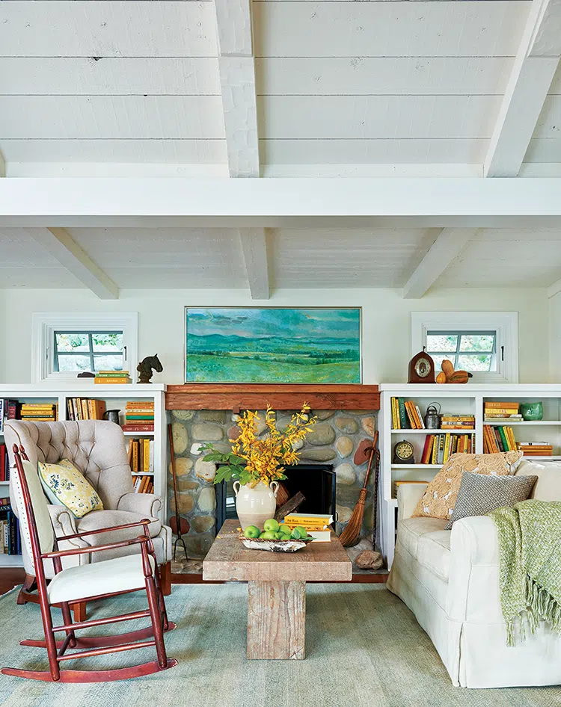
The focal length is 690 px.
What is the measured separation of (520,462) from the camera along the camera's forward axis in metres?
3.99

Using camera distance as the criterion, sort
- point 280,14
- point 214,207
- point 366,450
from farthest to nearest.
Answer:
point 366,450 → point 214,207 → point 280,14

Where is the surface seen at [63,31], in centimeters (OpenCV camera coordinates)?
(-84, -125, 269)

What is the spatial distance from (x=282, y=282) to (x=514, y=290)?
1964 mm

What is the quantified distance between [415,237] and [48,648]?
3056 millimetres

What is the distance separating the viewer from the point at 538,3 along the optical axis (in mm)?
2523

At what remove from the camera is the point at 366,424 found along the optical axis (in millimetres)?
5668

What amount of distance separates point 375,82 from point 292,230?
4.69 feet

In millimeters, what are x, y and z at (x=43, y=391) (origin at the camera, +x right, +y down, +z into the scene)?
(-1819, 290, 5332)

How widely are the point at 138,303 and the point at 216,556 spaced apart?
3.24m

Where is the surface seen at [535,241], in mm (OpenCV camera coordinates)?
(1649, -727, 4480)

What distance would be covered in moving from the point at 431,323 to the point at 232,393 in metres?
1.77

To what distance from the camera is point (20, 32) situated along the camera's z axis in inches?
106

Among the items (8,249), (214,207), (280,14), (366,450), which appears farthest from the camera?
(366,450)

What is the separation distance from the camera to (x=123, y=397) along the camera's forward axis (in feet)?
18.4

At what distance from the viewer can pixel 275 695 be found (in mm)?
2678

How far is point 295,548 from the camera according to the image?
10.1 feet

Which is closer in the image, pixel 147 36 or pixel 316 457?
pixel 147 36

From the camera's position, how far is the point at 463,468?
4.10 m

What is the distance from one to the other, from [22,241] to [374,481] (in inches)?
127

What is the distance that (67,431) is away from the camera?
447cm

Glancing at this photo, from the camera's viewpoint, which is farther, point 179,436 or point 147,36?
point 179,436
